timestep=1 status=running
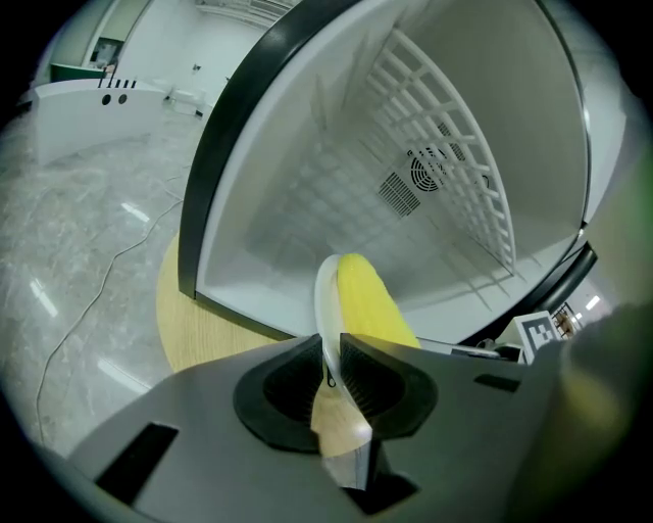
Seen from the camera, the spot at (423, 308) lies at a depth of 29 cm.
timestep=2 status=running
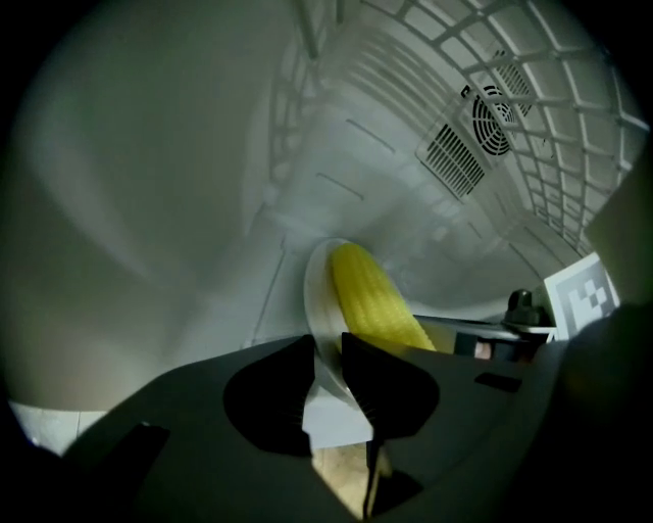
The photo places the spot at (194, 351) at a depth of 8 cm.
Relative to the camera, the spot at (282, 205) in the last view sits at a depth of 17 cm.
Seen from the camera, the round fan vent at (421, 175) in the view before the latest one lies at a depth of 23 cm.
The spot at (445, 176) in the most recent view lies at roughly 14 cm from the camera.
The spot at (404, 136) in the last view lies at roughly 12 cm from the camera.
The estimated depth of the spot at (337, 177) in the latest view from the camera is 15 cm.
